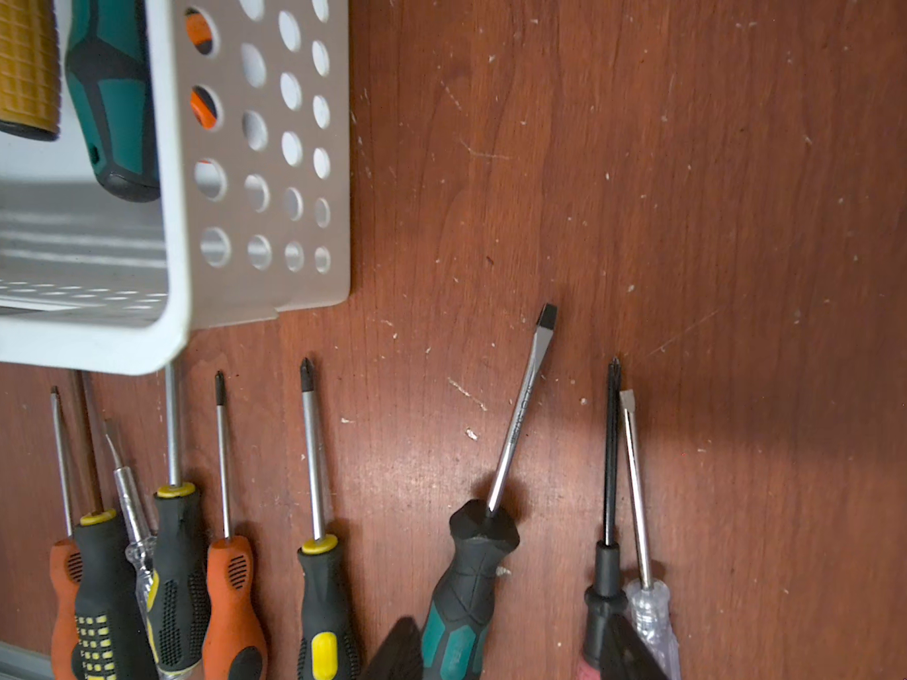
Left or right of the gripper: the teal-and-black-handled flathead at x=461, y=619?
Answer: I'm going with left.
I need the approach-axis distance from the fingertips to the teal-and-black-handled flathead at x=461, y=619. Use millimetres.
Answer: Approximately 51 millimetres.
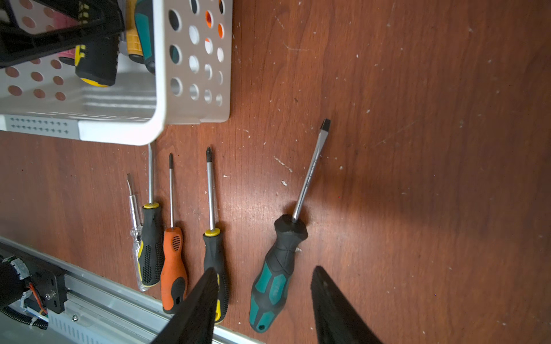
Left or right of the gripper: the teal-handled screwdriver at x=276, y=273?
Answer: I'm going with right.
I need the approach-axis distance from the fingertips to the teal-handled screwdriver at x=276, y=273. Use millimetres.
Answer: Approximately 38 millimetres.
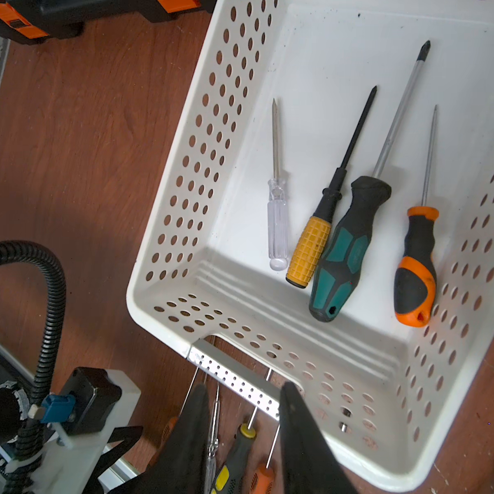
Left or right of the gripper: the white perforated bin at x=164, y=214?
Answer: I'm going with left.
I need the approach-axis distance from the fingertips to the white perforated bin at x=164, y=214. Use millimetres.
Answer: Approximately 136 millimetres.
